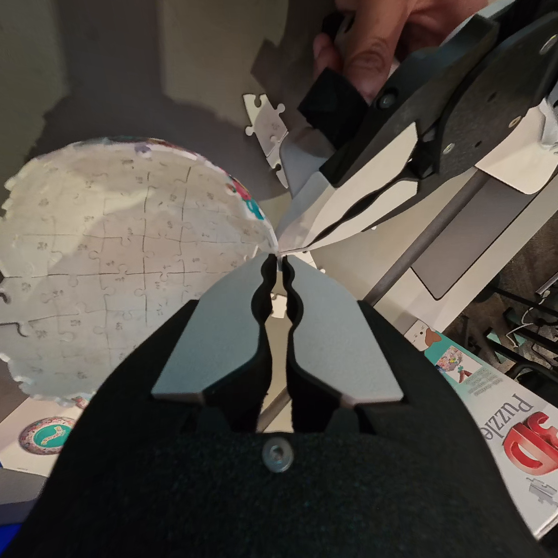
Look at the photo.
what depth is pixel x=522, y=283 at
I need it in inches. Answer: 68.3 in
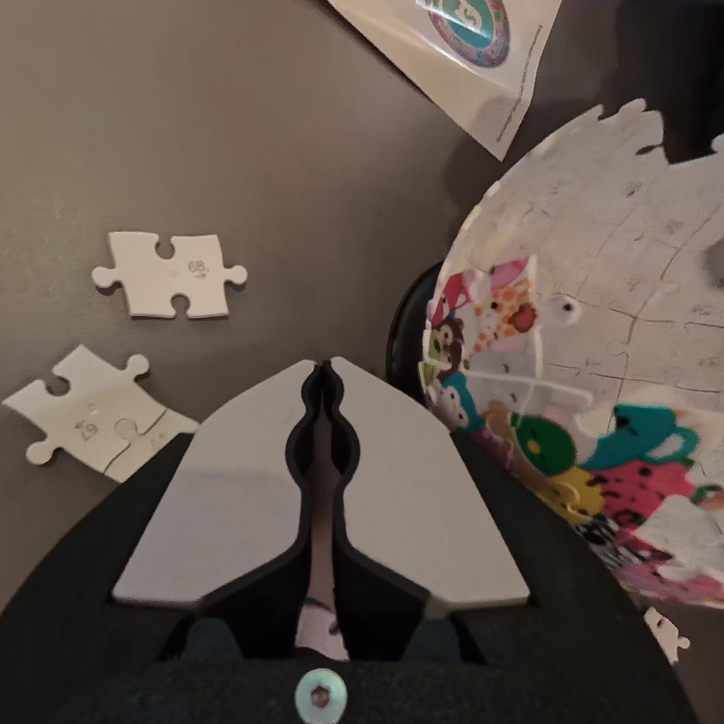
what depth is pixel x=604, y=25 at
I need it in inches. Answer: 9.7 in
